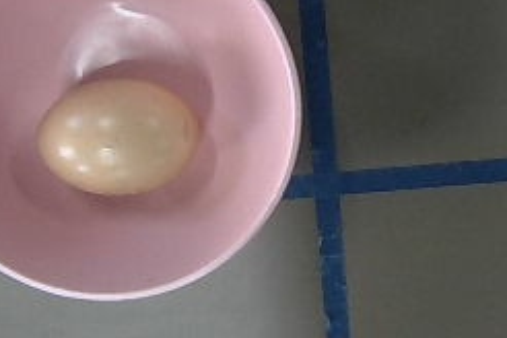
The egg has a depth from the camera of 343 mm.
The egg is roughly 59 mm across.
